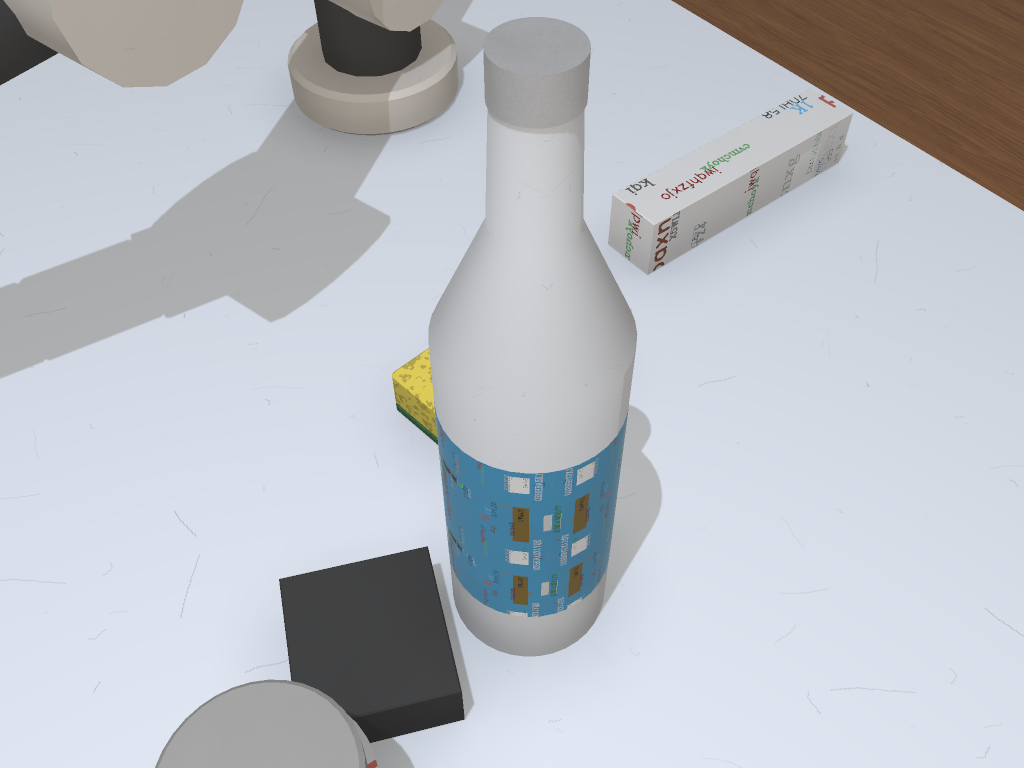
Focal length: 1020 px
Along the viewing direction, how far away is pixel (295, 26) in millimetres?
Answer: Around 858 mm.
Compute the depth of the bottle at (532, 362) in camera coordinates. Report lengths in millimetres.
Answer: Around 338 mm.
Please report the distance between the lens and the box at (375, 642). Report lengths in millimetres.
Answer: Around 458 mm.
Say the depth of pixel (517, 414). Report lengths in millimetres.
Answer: Around 348 mm.
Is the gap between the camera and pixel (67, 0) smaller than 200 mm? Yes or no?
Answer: No.
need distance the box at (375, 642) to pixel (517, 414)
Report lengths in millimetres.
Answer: Around 165 mm.
